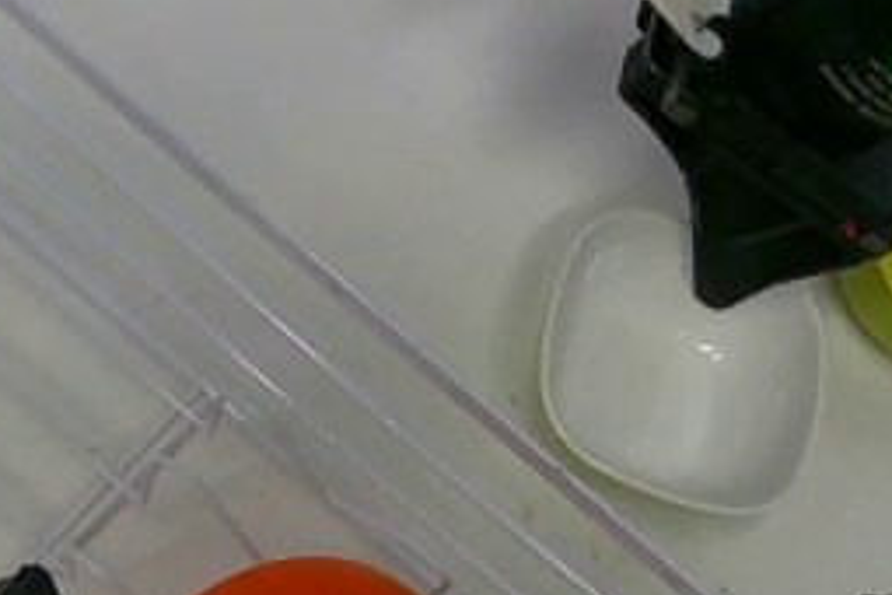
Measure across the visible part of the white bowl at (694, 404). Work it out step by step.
Real size ≈ 10.7 cm
Opposite edges: (551, 319), (816, 408)
Size in the image = √((816 - 551)² + (408 - 319)²) = 280 px
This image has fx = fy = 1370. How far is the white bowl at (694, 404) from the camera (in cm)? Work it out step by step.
Distance = focal length · real size / size in the image = 1370 · 10.7 / 280 = 52.4 cm
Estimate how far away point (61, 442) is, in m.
0.44
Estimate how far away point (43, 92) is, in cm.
47.2
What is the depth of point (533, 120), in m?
0.53
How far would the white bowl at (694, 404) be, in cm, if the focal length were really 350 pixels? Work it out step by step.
Distance = focal length · real size / size in the image = 350 · 10.7 / 280 = 13.4 cm
